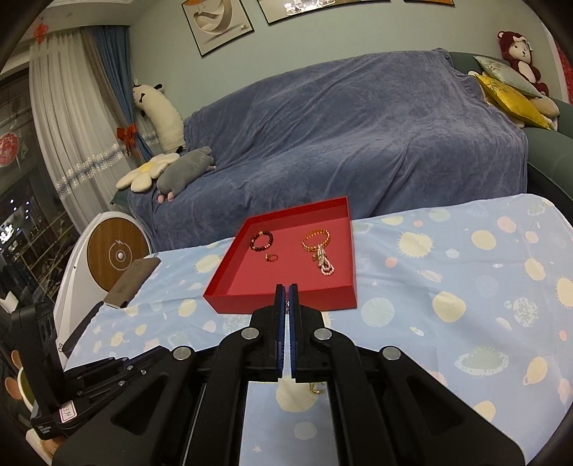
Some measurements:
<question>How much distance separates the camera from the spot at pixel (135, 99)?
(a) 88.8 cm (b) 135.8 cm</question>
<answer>(b) 135.8 cm</answer>
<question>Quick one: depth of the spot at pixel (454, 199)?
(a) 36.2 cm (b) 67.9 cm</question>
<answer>(b) 67.9 cm</answer>
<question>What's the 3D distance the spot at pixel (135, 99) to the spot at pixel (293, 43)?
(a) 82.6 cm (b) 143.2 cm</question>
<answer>(b) 143.2 cm</answer>
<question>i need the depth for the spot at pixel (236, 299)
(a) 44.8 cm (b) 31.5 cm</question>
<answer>(b) 31.5 cm</answer>
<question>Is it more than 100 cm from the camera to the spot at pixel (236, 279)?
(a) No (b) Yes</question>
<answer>(a) No</answer>
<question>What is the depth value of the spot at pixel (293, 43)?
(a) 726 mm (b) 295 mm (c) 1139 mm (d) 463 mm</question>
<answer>(c) 1139 mm</answer>
